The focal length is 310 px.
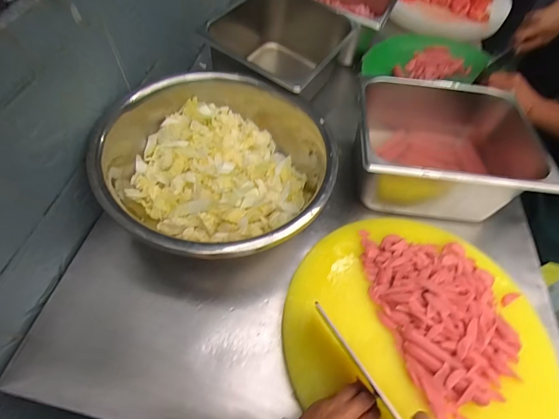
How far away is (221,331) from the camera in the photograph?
0.461 metres

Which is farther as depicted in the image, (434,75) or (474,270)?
(434,75)

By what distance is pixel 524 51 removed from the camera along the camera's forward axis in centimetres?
70.0

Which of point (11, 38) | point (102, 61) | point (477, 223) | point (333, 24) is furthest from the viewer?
point (333, 24)

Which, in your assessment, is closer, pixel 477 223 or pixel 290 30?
pixel 477 223

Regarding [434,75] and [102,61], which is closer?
[102,61]

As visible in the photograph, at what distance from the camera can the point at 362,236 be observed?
545 millimetres

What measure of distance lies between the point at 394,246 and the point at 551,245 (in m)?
0.495

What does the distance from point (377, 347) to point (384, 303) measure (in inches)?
2.55

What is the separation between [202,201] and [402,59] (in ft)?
2.077

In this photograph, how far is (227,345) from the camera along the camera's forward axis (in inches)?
17.81

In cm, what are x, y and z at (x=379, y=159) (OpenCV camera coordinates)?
(15.7, -7.9, 48.8)

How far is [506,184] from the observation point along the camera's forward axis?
0.490 m

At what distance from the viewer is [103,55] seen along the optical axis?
45.8cm

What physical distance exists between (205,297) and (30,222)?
0.817 feet

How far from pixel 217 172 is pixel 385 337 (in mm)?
371

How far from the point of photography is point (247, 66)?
0.590 meters

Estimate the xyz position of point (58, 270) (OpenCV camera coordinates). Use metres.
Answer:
(-0.323, 0.089, 0.455)

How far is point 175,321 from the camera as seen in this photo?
453mm

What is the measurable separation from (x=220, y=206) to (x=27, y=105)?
26.5 cm

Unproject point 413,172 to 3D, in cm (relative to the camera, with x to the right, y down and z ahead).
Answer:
(21.1, -5.8, 48.9)

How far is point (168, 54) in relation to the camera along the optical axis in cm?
67.5

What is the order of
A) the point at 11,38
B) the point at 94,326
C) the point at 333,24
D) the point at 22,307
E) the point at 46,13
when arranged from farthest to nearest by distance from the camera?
the point at 333,24, the point at 94,326, the point at 22,307, the point at 46,13, the point at 11,38
